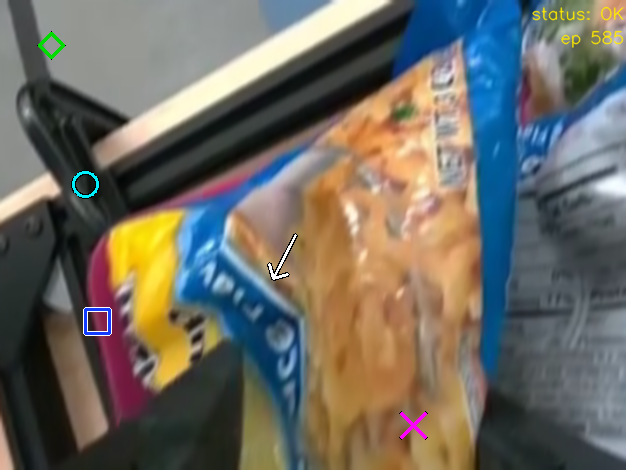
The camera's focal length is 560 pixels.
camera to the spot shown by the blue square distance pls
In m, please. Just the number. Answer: 0.161
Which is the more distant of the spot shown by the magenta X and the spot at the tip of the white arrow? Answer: spot at the tip of the white arrow
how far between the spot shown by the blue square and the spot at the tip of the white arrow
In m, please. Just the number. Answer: 0.086
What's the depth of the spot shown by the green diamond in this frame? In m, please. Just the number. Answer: 1.340
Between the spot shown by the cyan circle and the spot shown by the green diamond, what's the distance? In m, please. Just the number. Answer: 1.326
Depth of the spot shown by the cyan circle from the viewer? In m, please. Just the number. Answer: 0.217
